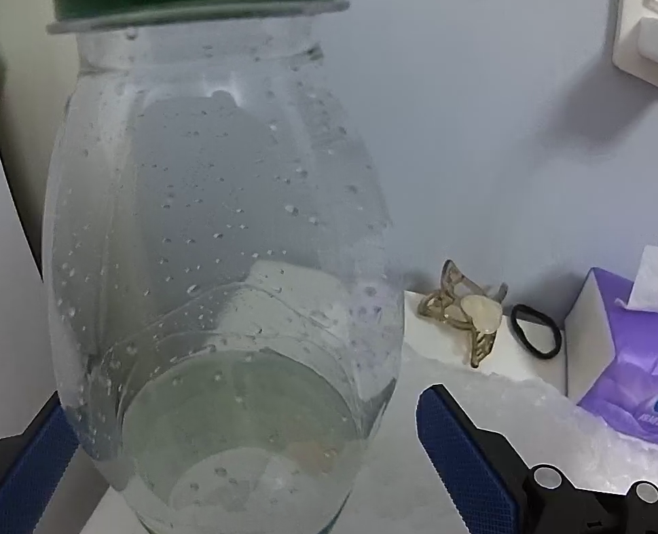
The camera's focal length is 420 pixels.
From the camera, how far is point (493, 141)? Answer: 24.3 cm
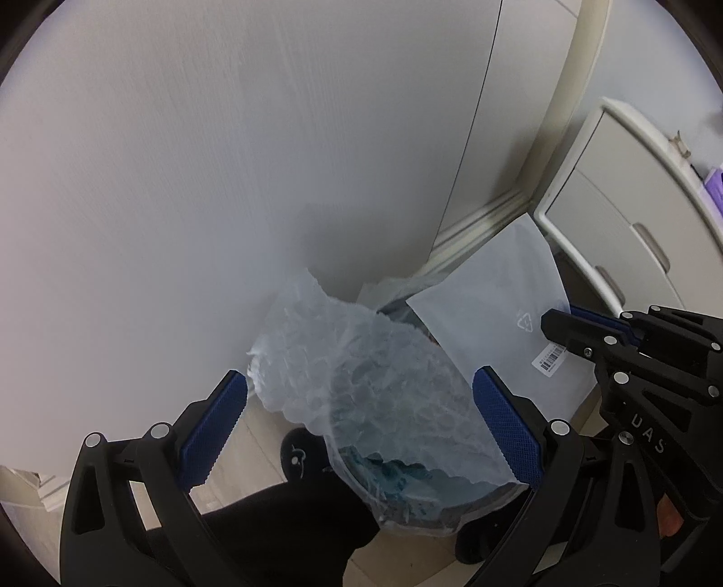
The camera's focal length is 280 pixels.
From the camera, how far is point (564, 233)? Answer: 38.0 cm
